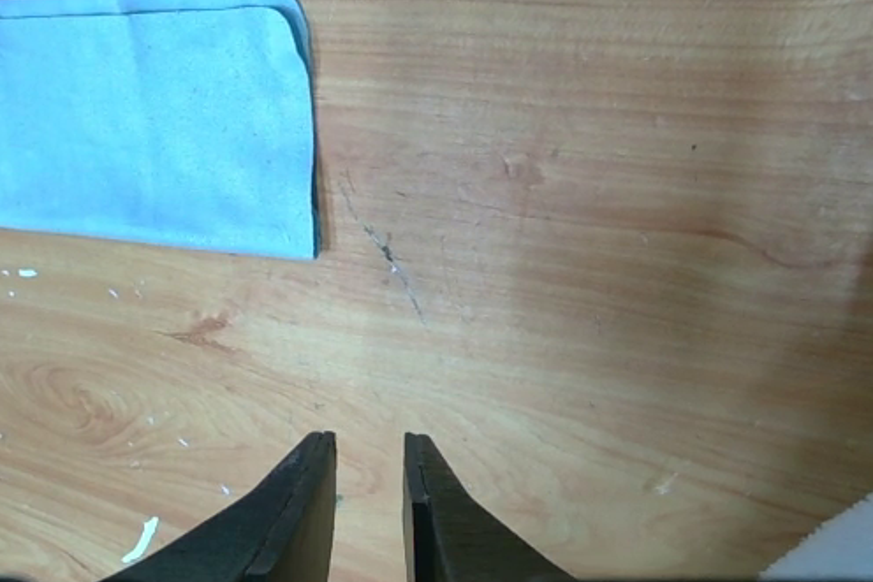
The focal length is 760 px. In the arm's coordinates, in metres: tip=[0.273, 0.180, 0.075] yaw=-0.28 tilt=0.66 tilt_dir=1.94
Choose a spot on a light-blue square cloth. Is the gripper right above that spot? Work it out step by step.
Light-blue square cloth: pixel (127, 130)
Spot straight below the gripper: (468, 356)
Gap right in the picture ~ -0.104 m
Gap up in the picture ~ 0.054 m
Picture right, in the arm's axes = (cos(yaw), sin(yaw)) = (cos(-0.28), sin(-0.28)) = (0.961, -0.276)
Picture up, in the arm's axes = (-sin(yaw), cos(yaw)) = (0.276, 0.961)
Move = gap right * picture right + gap up * picture up = -0.104 * (0.961, -0.276) + 0.054 * (0.276, 0.961) = (-0.085, 0.081) m
New position = tip + move = (0.273, 0.180) + (-0.085, 0.081) = (0.188, 0.261) m
Distance to move = sqrt((-0.085)**2 + 0.081**2) = 0.117 m
Lined up (within 0.02 m)? 0.117 >= 0.02, so no
